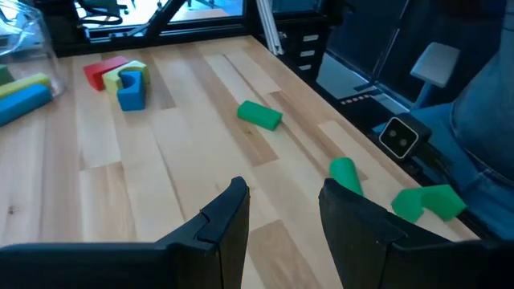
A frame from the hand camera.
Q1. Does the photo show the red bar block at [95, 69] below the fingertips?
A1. No.

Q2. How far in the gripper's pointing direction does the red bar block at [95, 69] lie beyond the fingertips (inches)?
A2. About 12.2in, forward only.

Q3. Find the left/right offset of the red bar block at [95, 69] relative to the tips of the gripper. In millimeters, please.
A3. My estimate is 261mm left.

